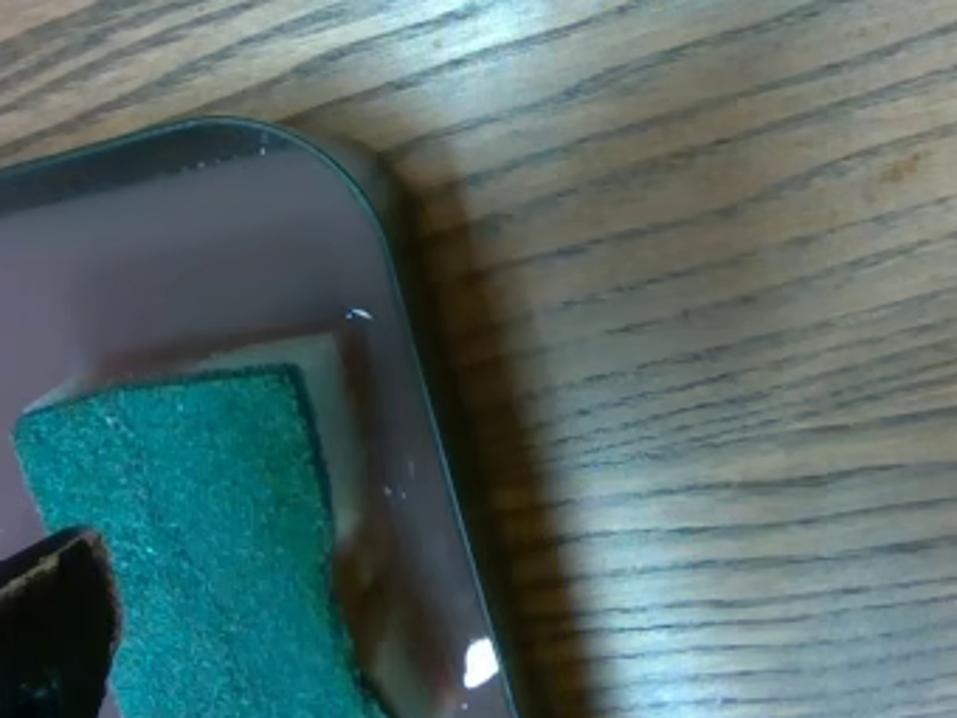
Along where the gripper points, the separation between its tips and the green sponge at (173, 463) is 57mm.
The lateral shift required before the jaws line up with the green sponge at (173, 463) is 66mm left.
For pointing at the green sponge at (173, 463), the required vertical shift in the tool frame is down.
